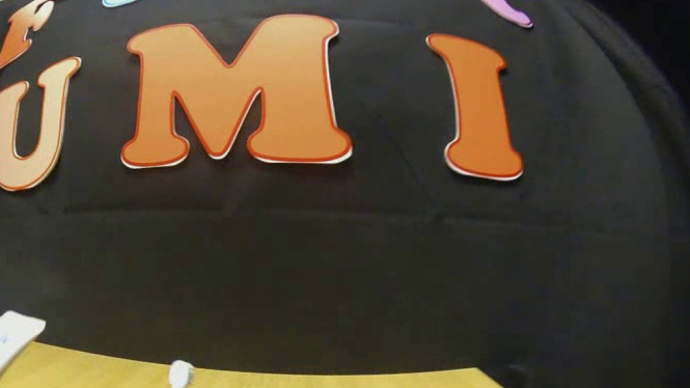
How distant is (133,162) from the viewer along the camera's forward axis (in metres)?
0.438

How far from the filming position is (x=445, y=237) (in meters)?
0.497

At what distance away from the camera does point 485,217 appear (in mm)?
505

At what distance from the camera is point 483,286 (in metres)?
0.505

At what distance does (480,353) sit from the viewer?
506 mm

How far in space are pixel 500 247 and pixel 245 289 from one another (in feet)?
1.392

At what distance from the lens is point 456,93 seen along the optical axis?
502 mm

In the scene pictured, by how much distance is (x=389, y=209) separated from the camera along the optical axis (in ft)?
1.594

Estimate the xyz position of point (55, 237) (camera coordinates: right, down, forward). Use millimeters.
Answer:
(-500, 60, 415)

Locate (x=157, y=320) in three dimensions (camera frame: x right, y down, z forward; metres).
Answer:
(-0.299, 0.229, 0.435)

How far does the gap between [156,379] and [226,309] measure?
179 millimetres

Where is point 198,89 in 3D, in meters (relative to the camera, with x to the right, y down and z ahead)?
(-0.203, -0.192, 0.454)

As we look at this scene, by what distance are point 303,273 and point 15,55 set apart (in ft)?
2.758

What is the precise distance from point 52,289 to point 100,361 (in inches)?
7.43

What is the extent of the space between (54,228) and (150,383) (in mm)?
363

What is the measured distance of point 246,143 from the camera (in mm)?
460

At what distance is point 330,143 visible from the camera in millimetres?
474

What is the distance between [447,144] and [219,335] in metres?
0.497
